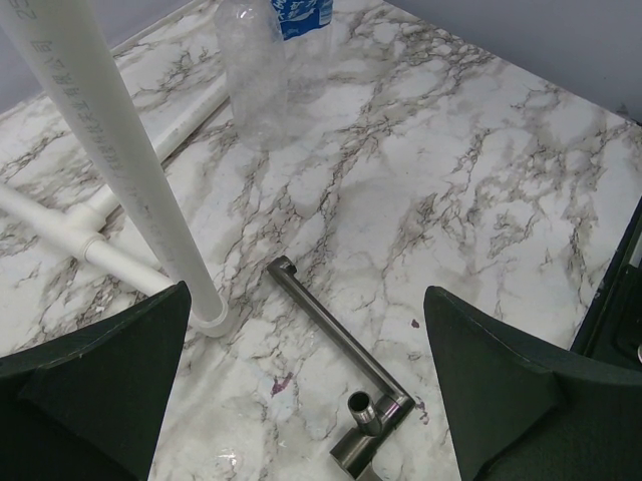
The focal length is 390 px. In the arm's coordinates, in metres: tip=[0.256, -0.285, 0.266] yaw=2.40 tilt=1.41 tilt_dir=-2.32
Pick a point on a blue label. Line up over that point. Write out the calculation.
Blue label: at (299, 15)
Where the gripper would land: (304, 402)
Offset right in the image ~ -0.016 m
Offset up in the image ~ 0.381 m
Image right, in the arm's axes = (cos(yaw), sin(yaw)) = (cos(2.40), sin(2.40)) = (-0.737, 0.675)
Image up, in the arm's axes = (-sin(yaw), cos(yaw)) = (-0.675, -0.737)
Move = offset right * image right + offset up * image up = -0.016 * (-0.737, 0.675) + 0.381 * (-0.675, -0.737) = (-0.245, -0.292) m
Goal = tip + move = (0.256, -0.285) + (-0.245, -0.292) = (0.011, -0.577) m
Length of the move = sqrt((-0.245)**2 + (-0.292)**2) = 0.381 m
Lined up already (within 0.02 m)? 0.381 >= 0.02, so no
